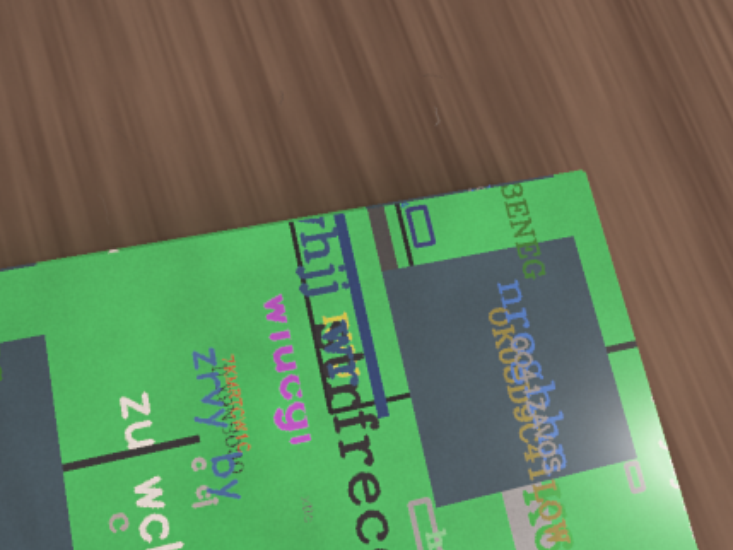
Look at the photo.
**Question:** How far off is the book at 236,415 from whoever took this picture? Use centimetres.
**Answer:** 14 centimetres, roughly.

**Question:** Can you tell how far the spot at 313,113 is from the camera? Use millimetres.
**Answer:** It's roughly 180 millimetres from the lens.

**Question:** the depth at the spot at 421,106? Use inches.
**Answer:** Close to 7 inches.

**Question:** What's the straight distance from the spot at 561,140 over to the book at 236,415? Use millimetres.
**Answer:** Close to 130 millimetres.

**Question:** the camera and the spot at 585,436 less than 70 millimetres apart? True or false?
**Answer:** False.

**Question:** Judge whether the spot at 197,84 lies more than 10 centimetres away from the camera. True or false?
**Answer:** True.

